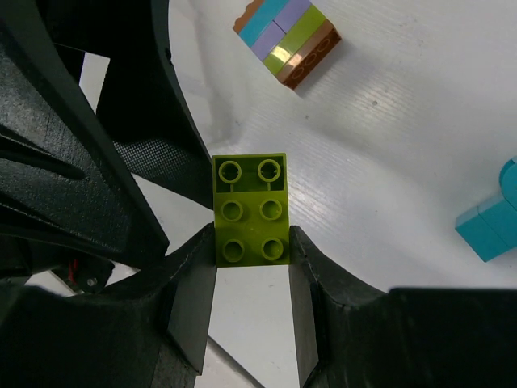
The estimated length of the lime green lego @ (250,182) is 1.8in.
The span of the lime green lego @ (250,182) from edge to edge is 1.2in.
For the small teal brick @ (483,240) versus the lime green lego @ (250,182), closer to the camera is the lime green lego.
From the lens, the lime green brick @ (313,18) is about 10.4in away.
